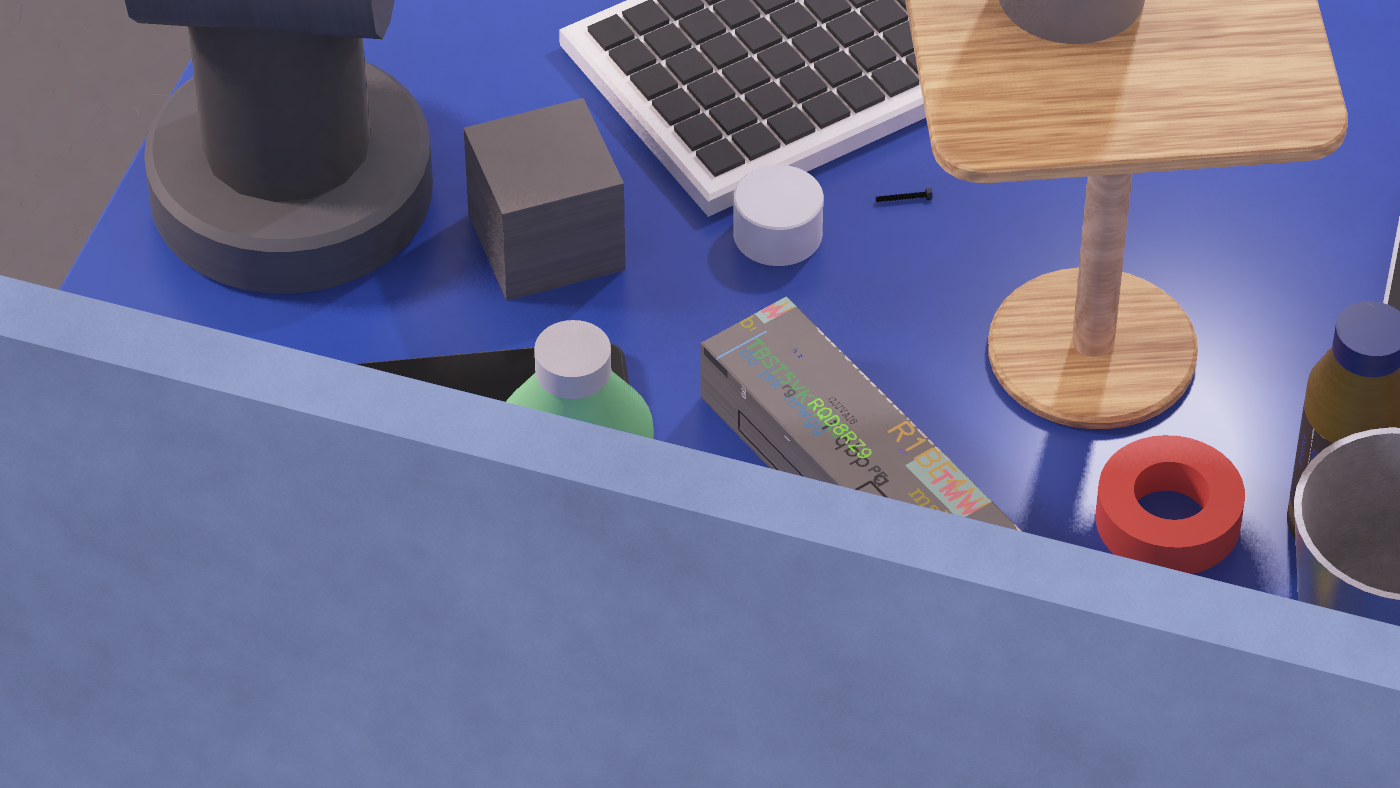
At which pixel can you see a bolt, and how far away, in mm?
(906, 196), 2031 mm

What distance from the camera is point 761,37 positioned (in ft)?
6.819

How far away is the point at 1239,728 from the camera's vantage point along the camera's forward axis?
3.785 ft

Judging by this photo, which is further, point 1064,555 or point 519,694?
point 519,694

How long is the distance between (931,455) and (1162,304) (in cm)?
15.7

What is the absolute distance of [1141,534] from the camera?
1.881m

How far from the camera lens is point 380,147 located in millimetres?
2007

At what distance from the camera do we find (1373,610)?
1760mm

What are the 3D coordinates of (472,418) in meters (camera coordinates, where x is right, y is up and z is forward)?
(-0.060, -0.006, 1.181)

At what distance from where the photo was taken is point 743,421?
1929 mm

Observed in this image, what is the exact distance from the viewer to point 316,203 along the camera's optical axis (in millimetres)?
1984

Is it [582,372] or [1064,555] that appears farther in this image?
[582,372]

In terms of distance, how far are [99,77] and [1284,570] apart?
168.6 cm

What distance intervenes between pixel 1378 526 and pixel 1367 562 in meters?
0.020

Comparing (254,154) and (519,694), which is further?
(254,154)

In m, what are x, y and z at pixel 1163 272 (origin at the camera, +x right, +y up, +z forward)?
(0.207, 0.054, 2.005)

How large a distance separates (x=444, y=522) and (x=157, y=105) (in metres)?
2.217

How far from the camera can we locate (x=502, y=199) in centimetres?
195.7
